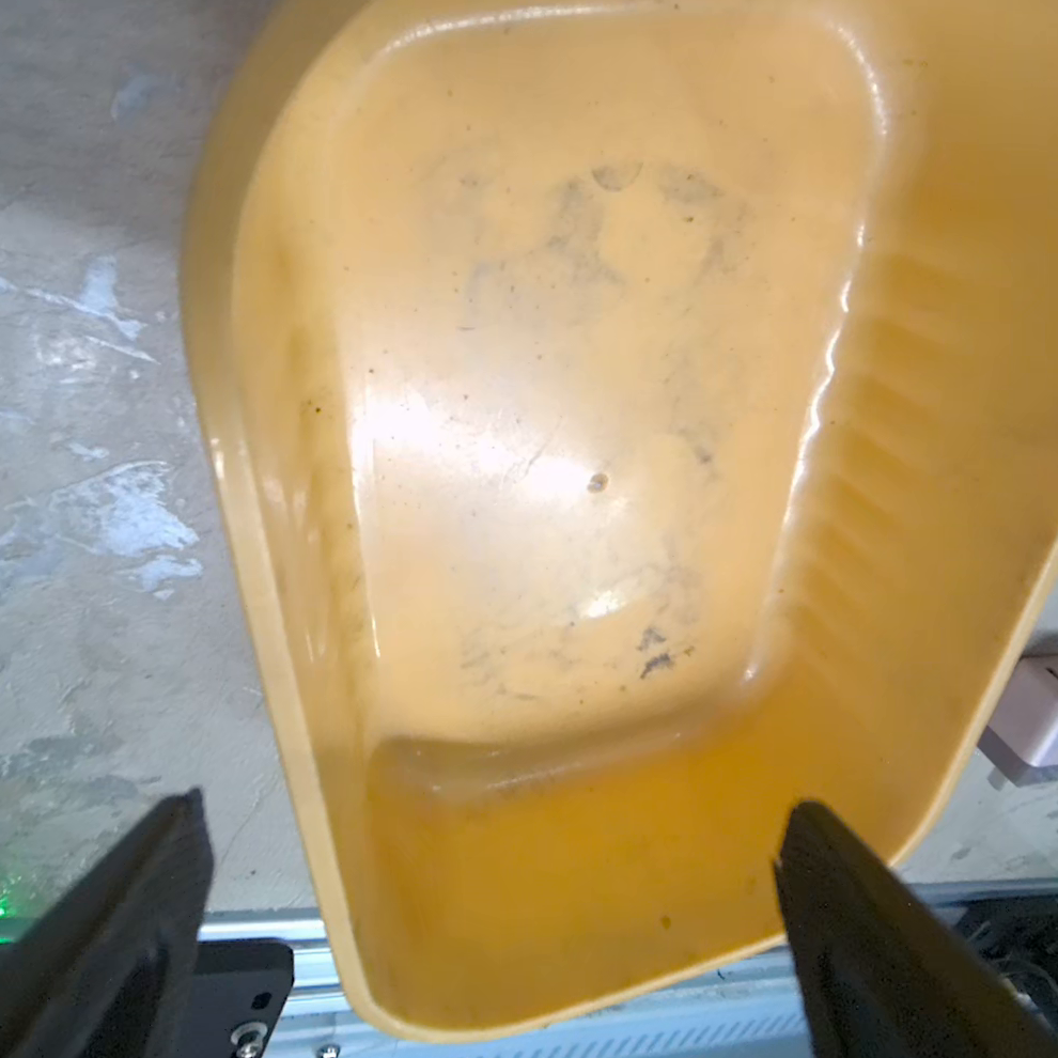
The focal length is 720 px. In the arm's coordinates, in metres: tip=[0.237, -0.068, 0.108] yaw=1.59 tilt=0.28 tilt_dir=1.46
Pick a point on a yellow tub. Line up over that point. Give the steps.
Yellow tub: pixel (722, 167)
Where the gripper would land: (404, 467)
Error right in the image ≈ 0.074 m
Error up in the image ≈ 0.063 m
Image right, in the arm's axes = (cos(yaw), sin(yaw)) = (cos(1.59), sin(1.59)) = (-0.019, 1.000)
Image up, in the arm's axes = (-sin(yaw), cos(yaw)) = (-1.000, -0.019)
Move = error right × image right + error up × image up = 0.074 × (-0.019, 1.000) + 0.063 × (-1.000, -0.019) = (-0.064, 0.073) m
Goal = tip + move = (0.237, -0.068) + (-0.064, 0.073) = (0.173, 0.005) m
Distance to move = √((-0.064)² + 0.073²) = 0.097 m
Lined up already (within 0.02 m)? 0.097 ≥ 0.02, so no
